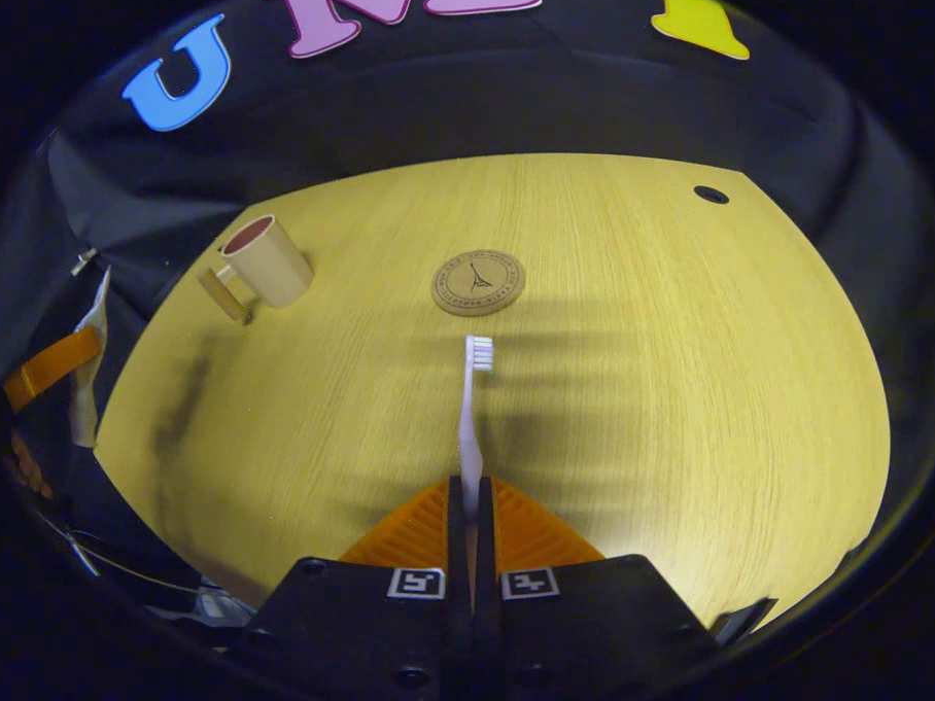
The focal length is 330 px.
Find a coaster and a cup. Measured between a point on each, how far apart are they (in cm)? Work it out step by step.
Coaster: at (478, 282), depth ≈ 33.0 cm
Cup: at (267, 260), depth ≈ 31.4 cm
Offset across the image ≈ 23.5 cm
Depth offset = 33.0 − 31.4 = 1.6 cm
Distance = √(offset across the image² + depth offset²) = √(23.5² + 1.6²) = 23.6 cm
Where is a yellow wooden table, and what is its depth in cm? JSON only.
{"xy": [672, 372], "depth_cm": 23.0}
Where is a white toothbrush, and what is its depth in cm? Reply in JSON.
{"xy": [471, 457], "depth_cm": 14.8}
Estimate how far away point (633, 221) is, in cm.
34.3
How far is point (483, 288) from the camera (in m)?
0.324
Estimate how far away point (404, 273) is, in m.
0.366
